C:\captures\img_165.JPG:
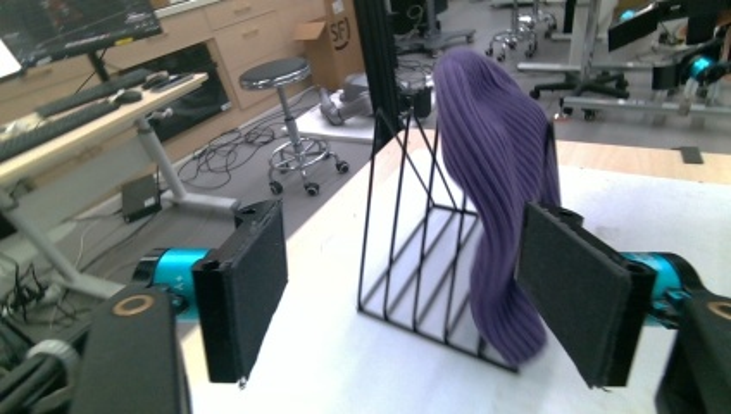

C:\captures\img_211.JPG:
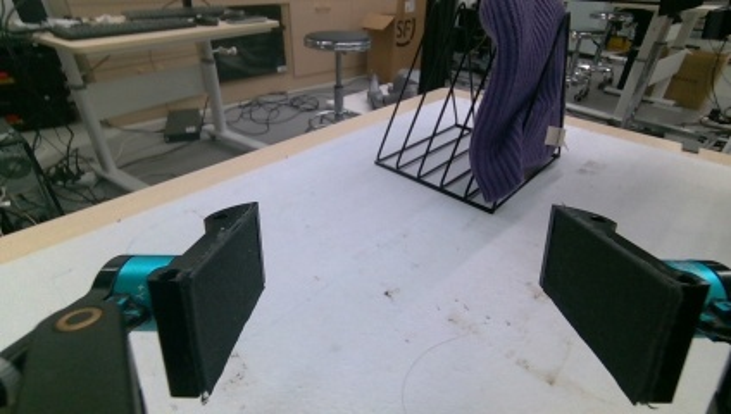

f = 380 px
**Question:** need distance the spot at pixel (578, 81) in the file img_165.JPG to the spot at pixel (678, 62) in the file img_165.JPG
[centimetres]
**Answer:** 212.8 centimetres

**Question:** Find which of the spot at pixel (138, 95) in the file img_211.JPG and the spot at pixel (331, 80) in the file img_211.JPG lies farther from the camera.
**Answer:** The spot at pixel (331, 80) in the file img_211.JPG

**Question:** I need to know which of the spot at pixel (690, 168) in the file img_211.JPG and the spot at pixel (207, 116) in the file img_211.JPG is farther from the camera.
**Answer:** The spot at pixel (207, 116) in the file img_211.JPG

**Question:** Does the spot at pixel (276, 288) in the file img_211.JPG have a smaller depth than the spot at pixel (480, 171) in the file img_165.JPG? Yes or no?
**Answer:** No

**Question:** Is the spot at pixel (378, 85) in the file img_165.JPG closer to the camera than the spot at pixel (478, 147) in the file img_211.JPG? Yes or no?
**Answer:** No

